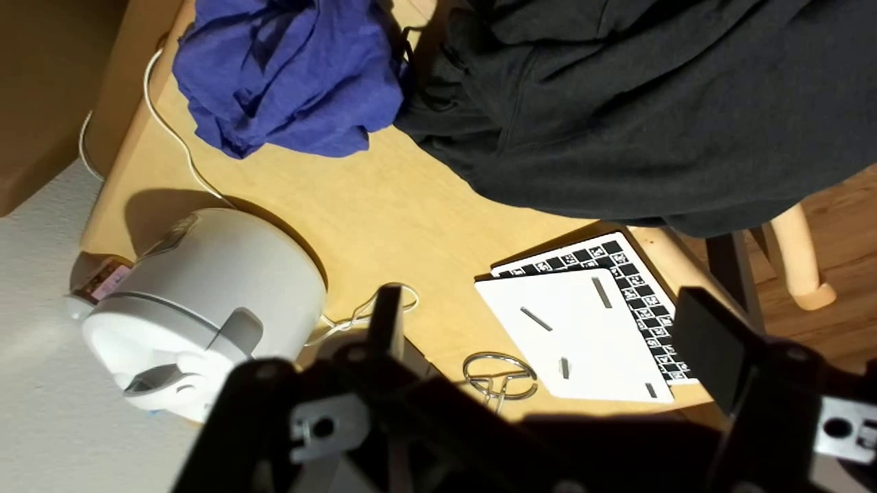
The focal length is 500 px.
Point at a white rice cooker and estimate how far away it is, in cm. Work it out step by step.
Pixel: (214, 305)
Opposite edges: (112, 375), (299, 246)
Span in pixels = √((299 − 112)² + (375 − 246)²) = 227 px
True span ≈ 31.2 cm
Depth = focal length × true span / span in pixels = 500 × 31.2 / 227 = 68.7 cm
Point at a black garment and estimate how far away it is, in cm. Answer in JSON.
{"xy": [674, 111], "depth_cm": 32.3}
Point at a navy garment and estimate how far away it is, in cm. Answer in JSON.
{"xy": [284, 66], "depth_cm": 39.9}
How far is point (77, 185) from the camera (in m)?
1.041
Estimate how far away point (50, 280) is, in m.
0.946
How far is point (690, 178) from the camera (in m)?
0.349
